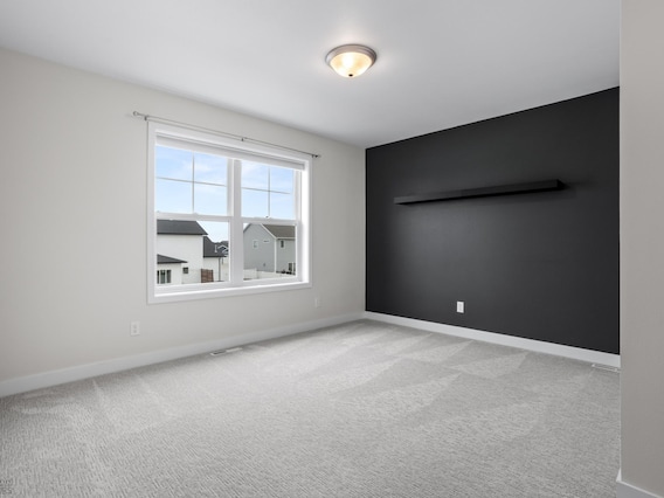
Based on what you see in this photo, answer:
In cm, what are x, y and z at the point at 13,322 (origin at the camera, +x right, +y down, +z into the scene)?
(-234, 54, 259)

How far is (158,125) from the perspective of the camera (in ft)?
11.1

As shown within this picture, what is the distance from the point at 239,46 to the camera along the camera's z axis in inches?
105

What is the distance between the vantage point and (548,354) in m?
3.84

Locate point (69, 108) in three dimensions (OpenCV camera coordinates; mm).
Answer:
(-2109, -1130, 2858)

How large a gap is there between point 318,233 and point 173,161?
2.00m

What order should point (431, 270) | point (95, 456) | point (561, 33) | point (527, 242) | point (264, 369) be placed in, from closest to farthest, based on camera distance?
point (95, 456), point (561, 33), point (264, 369), point (527, 242), point (431, 270)

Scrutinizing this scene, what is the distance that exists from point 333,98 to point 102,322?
2.95 m

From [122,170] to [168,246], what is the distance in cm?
86

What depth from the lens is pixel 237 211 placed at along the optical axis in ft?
13.6

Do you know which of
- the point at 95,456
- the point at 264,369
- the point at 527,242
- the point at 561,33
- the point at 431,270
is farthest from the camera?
the point at 431,270

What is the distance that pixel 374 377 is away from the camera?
3.11m

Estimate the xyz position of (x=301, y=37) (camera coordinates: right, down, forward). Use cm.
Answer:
(-22, -149, 257)

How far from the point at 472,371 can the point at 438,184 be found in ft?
7.83

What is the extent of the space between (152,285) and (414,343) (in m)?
2.82

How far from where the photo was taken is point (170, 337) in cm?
346

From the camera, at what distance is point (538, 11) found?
233cm

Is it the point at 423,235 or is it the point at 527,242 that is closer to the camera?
the point at 527,242

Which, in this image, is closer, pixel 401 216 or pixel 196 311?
pixel 196 311

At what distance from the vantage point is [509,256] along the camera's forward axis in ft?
13.7

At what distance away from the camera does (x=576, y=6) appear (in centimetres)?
229

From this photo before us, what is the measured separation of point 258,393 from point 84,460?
114 cm

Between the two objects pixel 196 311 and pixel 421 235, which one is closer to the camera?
pixel 196 311
